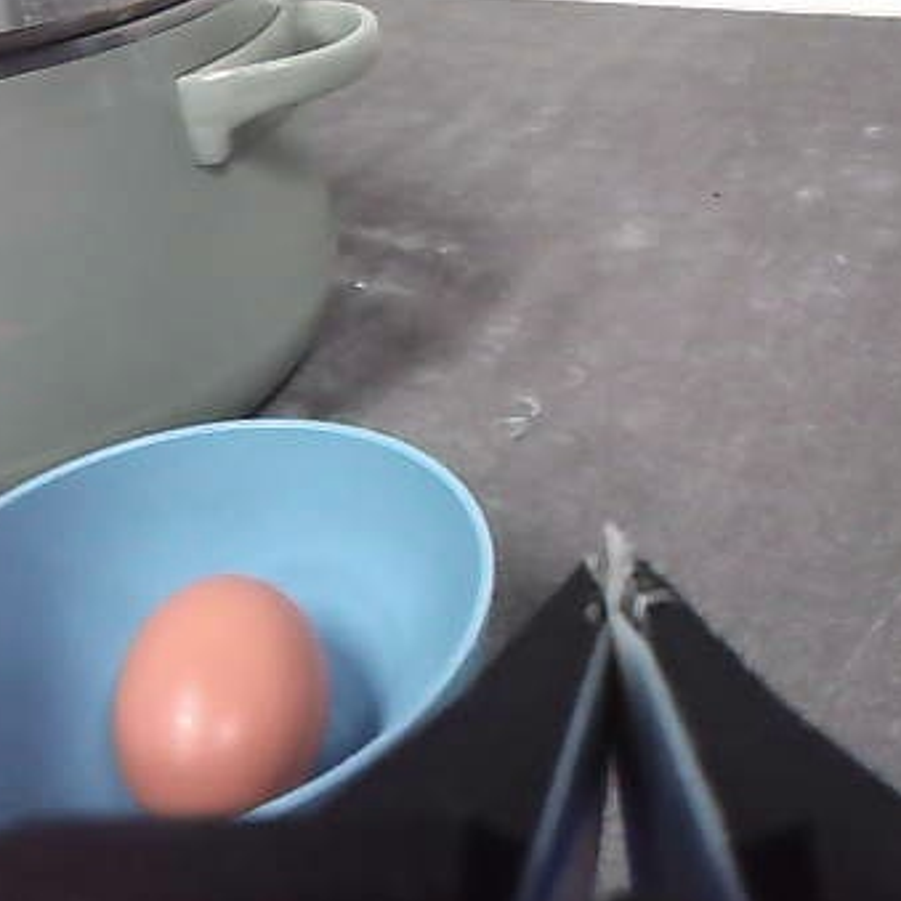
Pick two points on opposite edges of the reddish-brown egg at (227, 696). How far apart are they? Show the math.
Real span ≈ 4.3 cm
Opposite edges: (115, 696), (328, 696)
Span in the image = 328 - 115 = 213 px
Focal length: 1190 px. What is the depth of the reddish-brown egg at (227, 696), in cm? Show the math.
Depth = focal length × real span / span in the image = 1190 × 4.3 / 213 = 24.0 cm
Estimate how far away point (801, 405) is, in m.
0.388
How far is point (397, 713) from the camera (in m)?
0.269
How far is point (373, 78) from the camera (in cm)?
67.5
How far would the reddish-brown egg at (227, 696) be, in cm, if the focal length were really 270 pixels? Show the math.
Depth = focal length × real span / span in the image = 270 × 4.3 / 213 = 5.5 cm
